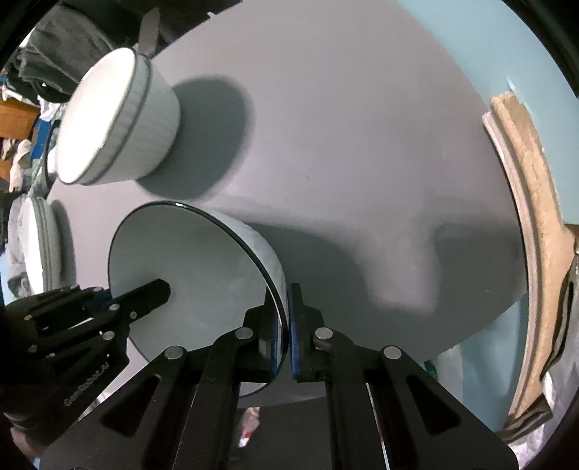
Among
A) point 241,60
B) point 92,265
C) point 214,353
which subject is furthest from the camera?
point 92,265

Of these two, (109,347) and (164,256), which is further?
(164,256)

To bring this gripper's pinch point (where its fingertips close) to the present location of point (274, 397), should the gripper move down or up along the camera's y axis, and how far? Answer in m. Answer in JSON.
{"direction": "down", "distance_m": 0.112}

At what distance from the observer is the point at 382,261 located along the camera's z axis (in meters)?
0.14

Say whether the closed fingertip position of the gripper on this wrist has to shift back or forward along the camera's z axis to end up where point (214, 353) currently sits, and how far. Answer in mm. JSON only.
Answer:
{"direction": "back", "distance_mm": 62}

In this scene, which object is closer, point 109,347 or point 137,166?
point 109,347

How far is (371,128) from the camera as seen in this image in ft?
0.44

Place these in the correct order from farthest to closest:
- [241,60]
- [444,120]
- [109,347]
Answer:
[241,60]
[444,120]
[109,347]

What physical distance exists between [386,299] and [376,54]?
0.642 ft

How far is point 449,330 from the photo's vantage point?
0.13 meters

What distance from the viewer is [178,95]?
0.541 feet

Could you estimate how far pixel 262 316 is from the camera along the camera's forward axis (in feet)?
0.30

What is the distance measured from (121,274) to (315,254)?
13.1 cm

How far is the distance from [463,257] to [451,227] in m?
0.03

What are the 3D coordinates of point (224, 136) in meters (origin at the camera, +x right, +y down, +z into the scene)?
(-0.044, -0.076, 0.158)

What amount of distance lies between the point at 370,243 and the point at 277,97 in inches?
5.03

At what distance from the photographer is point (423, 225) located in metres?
0.13

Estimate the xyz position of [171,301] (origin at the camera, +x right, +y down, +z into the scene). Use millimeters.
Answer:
(-79, 49, 144)

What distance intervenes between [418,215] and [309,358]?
120mm

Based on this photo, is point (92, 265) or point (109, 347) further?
point (92, 265)

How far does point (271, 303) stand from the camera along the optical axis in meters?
0.10

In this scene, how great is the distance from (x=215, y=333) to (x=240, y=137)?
0.15 metres

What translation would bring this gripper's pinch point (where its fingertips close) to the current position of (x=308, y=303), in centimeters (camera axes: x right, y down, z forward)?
(1.9, 1.2, 2.4)

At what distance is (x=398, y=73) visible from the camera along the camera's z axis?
0.12 meters

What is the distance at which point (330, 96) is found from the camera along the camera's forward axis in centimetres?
13.9

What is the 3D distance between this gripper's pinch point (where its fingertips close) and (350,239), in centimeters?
5.9

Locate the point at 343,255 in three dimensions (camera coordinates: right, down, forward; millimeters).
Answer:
(42, 14, 146)
